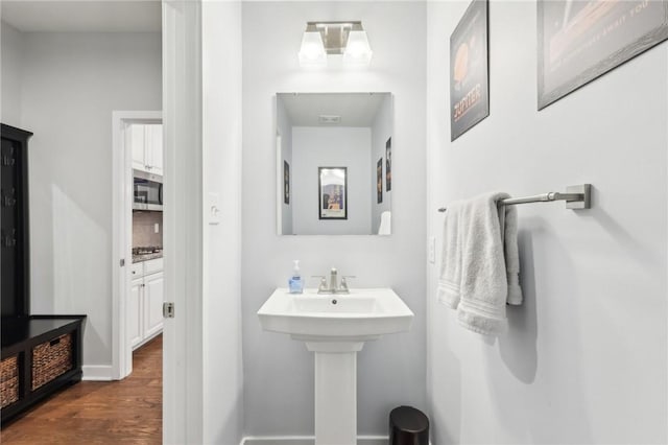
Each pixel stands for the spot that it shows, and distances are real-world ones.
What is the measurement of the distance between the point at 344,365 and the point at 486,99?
124 cm

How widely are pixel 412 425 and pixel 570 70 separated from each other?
1647 mm

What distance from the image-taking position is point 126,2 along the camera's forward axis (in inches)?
94.0

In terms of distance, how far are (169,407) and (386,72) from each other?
6.16 ft

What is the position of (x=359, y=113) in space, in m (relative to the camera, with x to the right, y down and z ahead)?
(0.14, -0.61, 1.98)

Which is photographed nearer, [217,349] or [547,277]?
[547,277]

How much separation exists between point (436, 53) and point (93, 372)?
334 centimetres

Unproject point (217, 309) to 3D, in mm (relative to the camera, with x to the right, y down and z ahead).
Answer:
(-497, 372, 1502)

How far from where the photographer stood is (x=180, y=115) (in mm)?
1272

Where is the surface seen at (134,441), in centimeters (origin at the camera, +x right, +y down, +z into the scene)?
(-116, 127, 204)

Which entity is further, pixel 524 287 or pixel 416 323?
pixel 416 323

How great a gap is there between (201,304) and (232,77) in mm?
1117

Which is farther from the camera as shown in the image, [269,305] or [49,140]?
[49,140]

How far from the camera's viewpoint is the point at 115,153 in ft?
8.98

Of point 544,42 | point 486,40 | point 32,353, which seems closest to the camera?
point 544,42

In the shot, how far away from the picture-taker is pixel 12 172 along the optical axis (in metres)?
2.67

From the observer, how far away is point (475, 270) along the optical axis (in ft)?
3.35

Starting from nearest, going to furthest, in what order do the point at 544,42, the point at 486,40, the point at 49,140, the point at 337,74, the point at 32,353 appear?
the point at 544,42 < the point at 486,40 < the point at 337,74 < the point at 32,353 < the point at 49,140

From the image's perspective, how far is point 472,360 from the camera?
135 centimetres

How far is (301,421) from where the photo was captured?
1968 mm

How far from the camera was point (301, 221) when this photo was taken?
2.00 metres

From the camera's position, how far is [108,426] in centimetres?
219

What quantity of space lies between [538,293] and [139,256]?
3.40 meters
